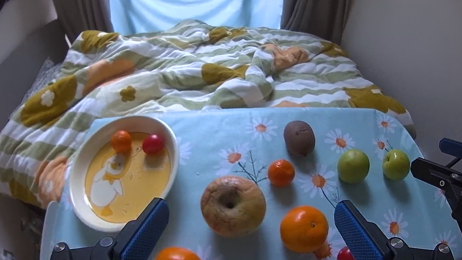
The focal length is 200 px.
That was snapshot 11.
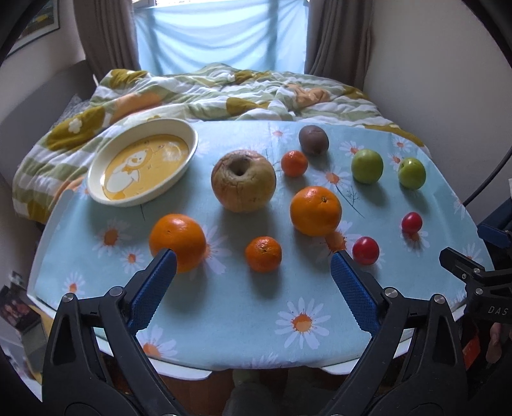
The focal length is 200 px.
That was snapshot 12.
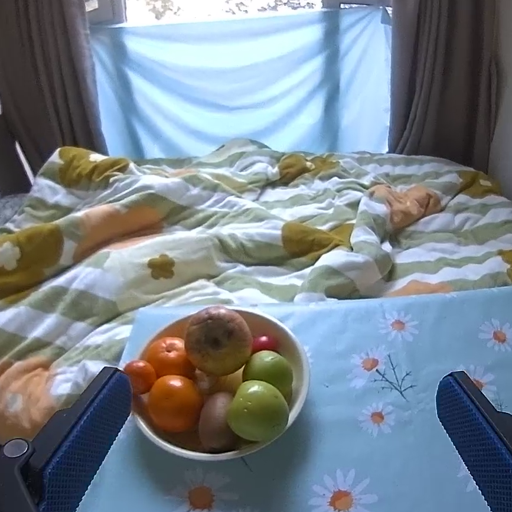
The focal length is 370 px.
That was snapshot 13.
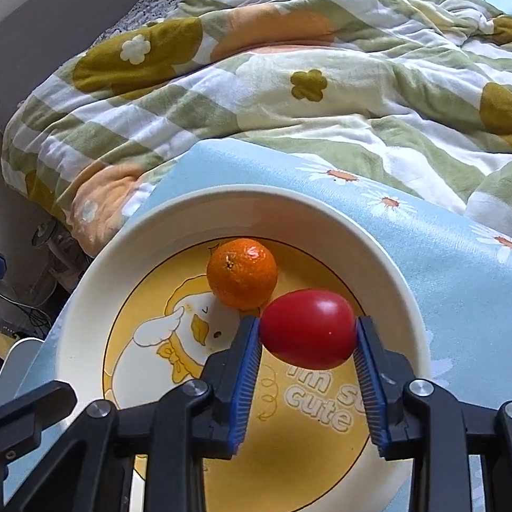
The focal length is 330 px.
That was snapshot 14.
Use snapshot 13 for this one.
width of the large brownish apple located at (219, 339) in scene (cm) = 7.0
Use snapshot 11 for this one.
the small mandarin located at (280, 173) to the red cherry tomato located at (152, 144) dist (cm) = 19.2
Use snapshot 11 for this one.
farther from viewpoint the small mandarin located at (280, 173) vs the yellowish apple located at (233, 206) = small mandarin
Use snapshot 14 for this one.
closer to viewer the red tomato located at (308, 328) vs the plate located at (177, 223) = red tomato
